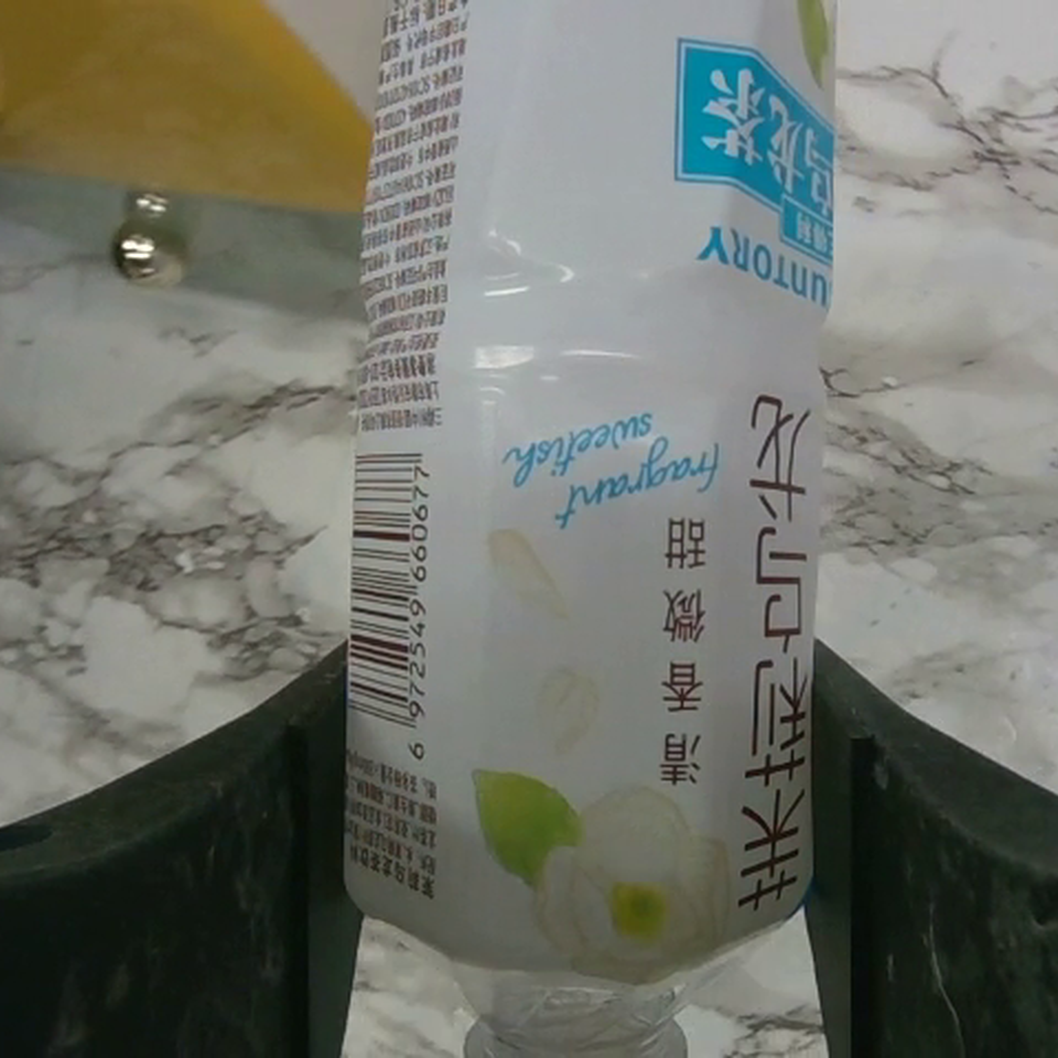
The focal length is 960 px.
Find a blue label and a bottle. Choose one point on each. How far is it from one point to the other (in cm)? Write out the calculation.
Blue label: pixel (754, 144), depth ≈ 10.3 cm
Bottle: pixel (598, 214), depth ≈ 10.0 cm
Difference across the image ≈ 1.9 cm
Depth difference = 10.3 − 10.0 = 0.3 cm
Distance = √(difference across the image² + depth difference²) = √(1.9² + 0.3²) = 1.9 cm
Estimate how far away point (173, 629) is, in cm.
35.4
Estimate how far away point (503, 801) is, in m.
0.098
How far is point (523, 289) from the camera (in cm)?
9.9
